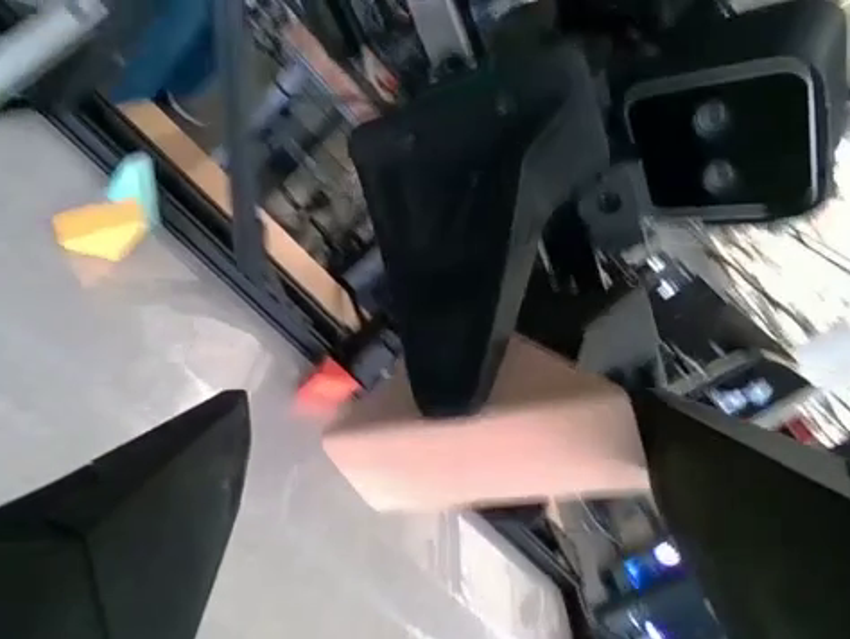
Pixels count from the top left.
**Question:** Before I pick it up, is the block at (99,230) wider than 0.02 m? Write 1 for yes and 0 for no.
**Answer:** 1

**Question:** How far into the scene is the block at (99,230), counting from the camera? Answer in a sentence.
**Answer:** From where the picture was taken, the block at (99,230) is about 0.420 m away.

